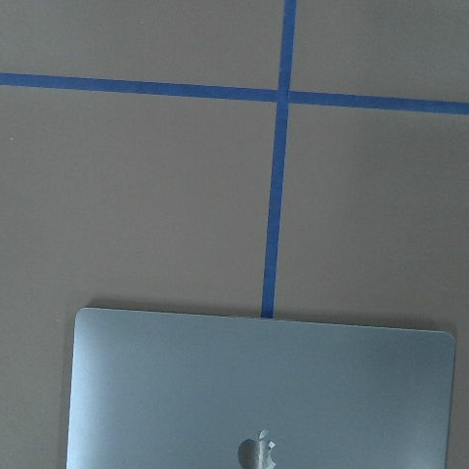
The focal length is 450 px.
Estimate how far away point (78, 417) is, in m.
0.371
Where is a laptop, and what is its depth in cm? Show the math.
Position in the image: (177, 391)
Edges: (72, 388), (448, 410)
Size in pixels = √((448 - 72)² + (410 - 388)²) = 377 px
Actual size ≈ 30.5 cm
Distance from the camera = focal length · actual size / size in pixels = 450 · 30.5 / 377 = 36.4 cm
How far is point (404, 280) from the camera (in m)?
0.374
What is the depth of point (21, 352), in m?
0.383
